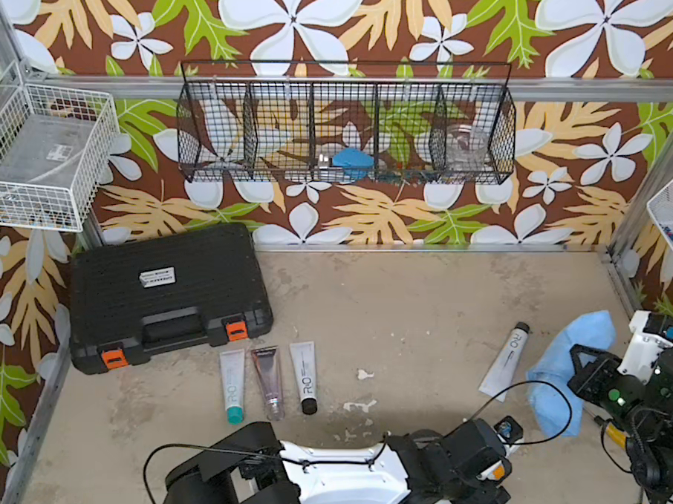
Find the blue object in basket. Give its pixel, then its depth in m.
(354, 162), 0.964 m
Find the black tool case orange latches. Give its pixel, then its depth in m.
(137, 300), 1.059 m
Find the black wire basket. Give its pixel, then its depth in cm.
(250, 124), 99.2 cm
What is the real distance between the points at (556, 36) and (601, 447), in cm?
65.9
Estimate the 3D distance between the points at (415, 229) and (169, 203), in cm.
55.0
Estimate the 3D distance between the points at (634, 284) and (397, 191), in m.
0.578
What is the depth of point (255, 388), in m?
0.996
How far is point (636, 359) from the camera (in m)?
0.702
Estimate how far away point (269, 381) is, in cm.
101.5
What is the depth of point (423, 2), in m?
0.854
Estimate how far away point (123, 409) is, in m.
0.982
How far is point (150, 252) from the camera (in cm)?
115.0
